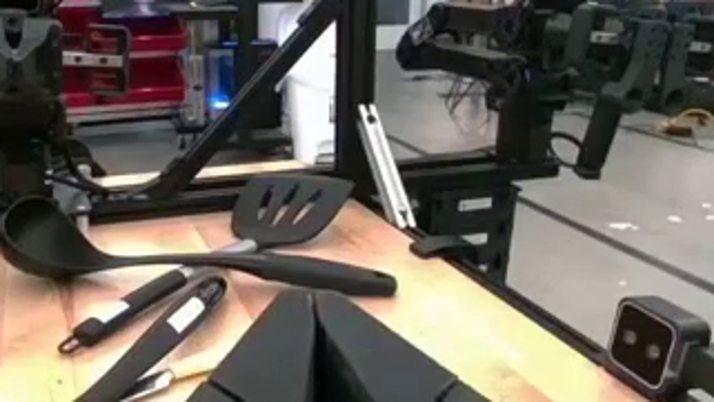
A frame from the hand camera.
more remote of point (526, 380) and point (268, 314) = point (526, 380)
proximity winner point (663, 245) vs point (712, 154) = point (663, 245)
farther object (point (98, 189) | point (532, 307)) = point (98, 189)
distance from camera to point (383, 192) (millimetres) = 782
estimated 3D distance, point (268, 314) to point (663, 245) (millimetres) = 3338
